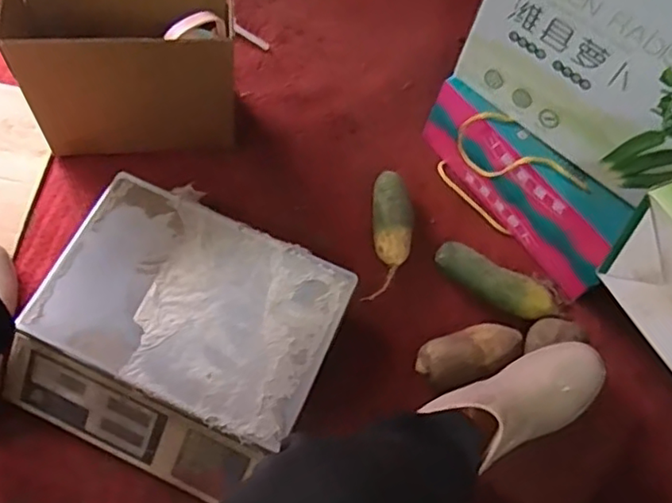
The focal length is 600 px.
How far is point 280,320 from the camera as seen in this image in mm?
706

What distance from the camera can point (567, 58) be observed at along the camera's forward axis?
0.706 m

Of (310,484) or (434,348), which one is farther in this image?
(434,348)

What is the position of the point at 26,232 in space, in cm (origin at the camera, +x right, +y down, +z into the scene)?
(-42.5, -2.7, 80.9)

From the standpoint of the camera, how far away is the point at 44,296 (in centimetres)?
68.3

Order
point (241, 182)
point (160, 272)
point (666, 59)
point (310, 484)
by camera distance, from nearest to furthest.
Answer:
point (310, 484) < point (666, 59) < point (160, 272) < point (241, 182)

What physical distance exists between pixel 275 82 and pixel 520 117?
1.314ft

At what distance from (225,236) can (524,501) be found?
18.83 inches

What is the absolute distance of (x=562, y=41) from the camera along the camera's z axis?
0.697m

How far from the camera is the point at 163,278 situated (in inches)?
27.89

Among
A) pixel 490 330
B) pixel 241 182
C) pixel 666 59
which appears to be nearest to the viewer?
pixel 666 59

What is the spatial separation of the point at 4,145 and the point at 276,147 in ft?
1.321

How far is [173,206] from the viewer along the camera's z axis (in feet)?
2.463

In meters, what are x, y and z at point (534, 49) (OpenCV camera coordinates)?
(0.236, -0.241, 0.728)

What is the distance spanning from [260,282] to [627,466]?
519 mm

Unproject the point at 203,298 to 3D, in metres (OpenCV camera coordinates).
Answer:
(-0.157, 0.056, 0.707)

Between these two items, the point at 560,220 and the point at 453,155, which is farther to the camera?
the point at 453,155

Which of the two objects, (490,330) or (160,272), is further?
(490,330)

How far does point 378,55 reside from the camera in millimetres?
1012

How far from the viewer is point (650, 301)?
1.903 ft

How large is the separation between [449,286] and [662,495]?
363 millimetres

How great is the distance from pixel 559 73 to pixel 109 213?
57.0 cm

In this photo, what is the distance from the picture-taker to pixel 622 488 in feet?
2.539
